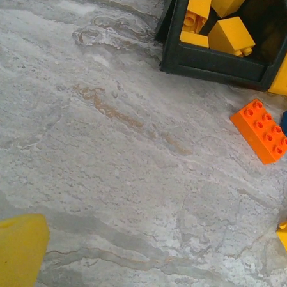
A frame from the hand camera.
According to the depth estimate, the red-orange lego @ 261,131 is 25.7 cm from the camera.
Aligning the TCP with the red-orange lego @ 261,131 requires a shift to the right.
